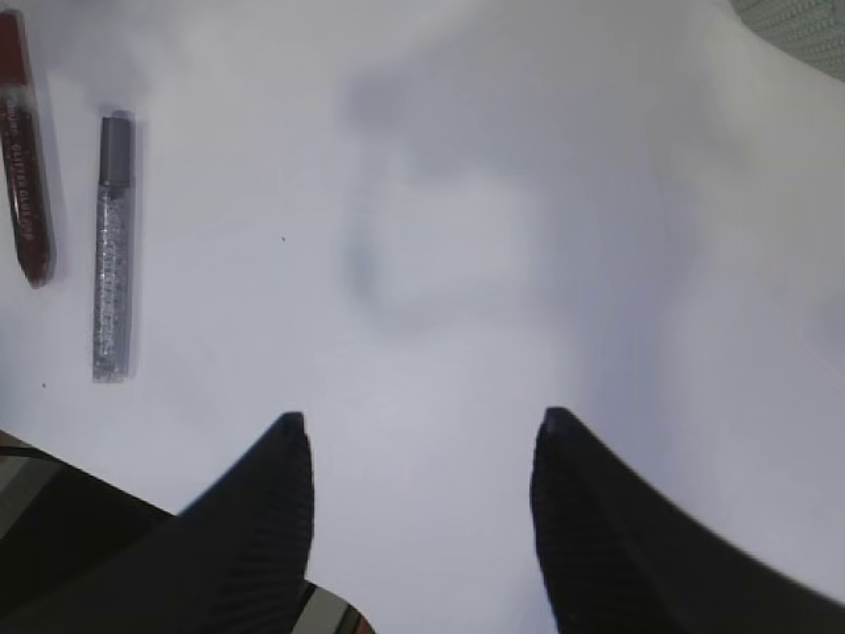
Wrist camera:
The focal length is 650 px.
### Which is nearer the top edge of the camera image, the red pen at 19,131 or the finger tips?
The red pen at 19,131 is closer to the top edge than the finger tips.

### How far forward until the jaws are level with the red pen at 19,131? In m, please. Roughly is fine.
0.22 m along the approach axis.

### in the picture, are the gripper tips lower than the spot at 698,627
No.

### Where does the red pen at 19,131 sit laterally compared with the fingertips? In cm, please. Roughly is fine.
Around 18 cm left.

